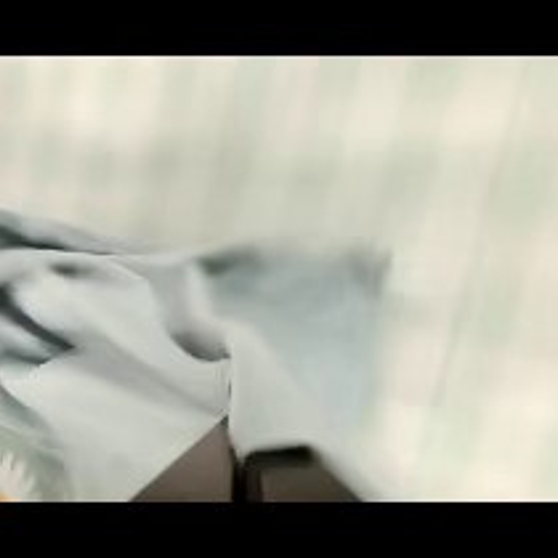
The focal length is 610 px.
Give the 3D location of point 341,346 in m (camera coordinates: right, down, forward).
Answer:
(0.047, 0.051, 0.459)

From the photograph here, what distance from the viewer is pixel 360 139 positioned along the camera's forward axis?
467mm

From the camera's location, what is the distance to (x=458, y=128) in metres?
0.437

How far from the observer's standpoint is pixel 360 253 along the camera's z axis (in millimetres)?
467

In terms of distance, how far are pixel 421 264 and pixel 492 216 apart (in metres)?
0.057

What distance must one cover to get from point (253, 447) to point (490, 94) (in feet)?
1.134

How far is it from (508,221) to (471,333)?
3.10 inches

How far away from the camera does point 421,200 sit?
44.6cm

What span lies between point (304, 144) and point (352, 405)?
205 millimetres

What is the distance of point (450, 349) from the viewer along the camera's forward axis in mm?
436

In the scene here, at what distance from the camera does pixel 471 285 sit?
43.1 centimetres

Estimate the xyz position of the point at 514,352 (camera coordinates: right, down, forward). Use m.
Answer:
(0.157, 0.049, 0.419)

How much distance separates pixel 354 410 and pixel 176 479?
32.9 cm

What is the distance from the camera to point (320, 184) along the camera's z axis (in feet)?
1.574

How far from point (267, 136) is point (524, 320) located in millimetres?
239

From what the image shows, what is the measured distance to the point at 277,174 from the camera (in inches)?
19.54

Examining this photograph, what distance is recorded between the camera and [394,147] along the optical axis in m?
0.456

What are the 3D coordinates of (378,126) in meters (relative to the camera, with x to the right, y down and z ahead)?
(0.073, -0.112, 0.461)
